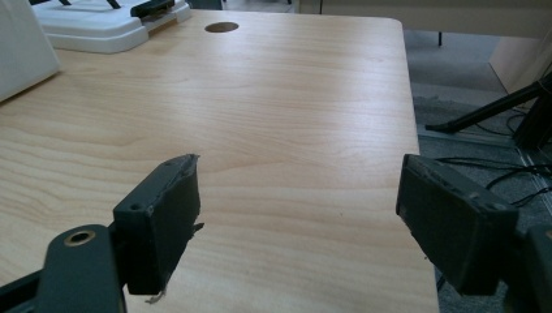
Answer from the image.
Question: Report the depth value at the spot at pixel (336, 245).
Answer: 14 centimetres.

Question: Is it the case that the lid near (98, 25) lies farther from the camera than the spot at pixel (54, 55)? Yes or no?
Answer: Yes.

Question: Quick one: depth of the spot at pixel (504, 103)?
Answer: 106 centimetres.

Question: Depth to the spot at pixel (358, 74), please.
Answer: 28 centimetres.

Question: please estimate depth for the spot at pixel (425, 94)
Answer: 143 centimetres.

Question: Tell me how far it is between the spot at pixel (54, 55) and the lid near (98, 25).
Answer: 7 centimetres.

